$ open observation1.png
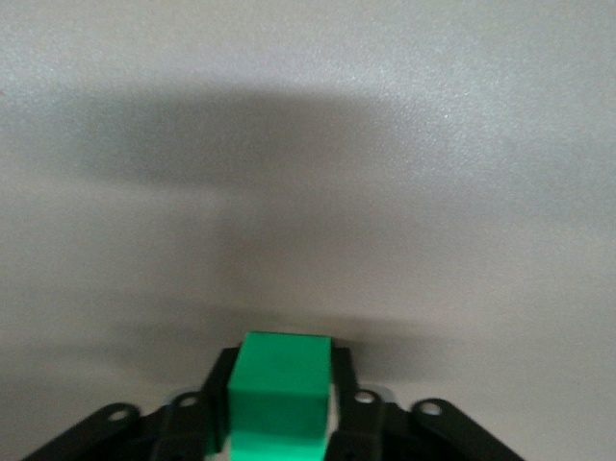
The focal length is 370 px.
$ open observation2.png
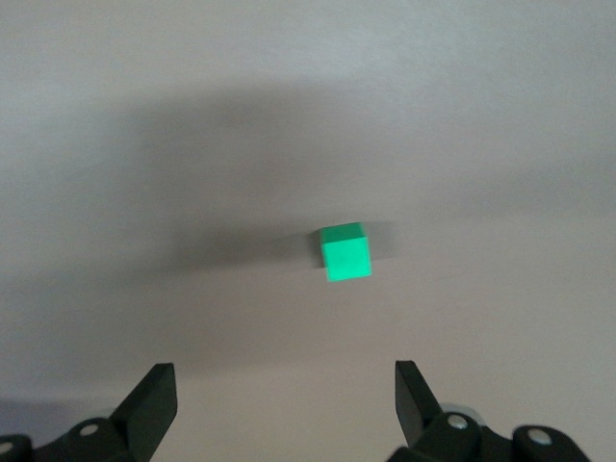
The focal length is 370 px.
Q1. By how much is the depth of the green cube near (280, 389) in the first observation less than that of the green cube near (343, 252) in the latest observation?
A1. 0.182 meters

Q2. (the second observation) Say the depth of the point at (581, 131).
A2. Around 0.301 meters

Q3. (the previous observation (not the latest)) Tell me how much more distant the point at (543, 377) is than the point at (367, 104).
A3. Around 0.030 meters

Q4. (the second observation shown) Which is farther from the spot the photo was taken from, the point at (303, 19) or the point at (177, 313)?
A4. The point at (177, 313)

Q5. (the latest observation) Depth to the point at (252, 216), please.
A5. Around 0.328 meters

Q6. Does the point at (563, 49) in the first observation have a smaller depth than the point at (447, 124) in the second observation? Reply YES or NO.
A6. YES

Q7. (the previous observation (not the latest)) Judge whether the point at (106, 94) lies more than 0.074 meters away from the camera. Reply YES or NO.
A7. YES

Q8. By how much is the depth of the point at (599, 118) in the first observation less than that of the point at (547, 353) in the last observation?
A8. 0.254 meters

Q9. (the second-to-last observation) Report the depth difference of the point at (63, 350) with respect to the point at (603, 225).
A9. Around 0.025 meters

